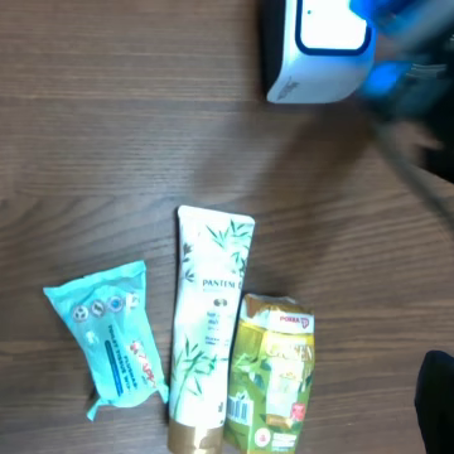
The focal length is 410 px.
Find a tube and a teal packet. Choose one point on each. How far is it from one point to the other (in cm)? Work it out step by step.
Tube: at (215, 231), depth ≈ 37.4 cm
Teal packet: at (100, 302), depth ≈ 34.3 cm
Difference across the image ≈ 11.4 cm
Depth difference = 37.4 - 34.3 = 3.1 cm
Distance = √(difference across the image² + depth difference²) = √(11.4² + 3.1²) = 11.8 cm
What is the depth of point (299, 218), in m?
0.414
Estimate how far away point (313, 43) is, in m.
0.350
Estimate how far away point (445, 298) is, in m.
0.447
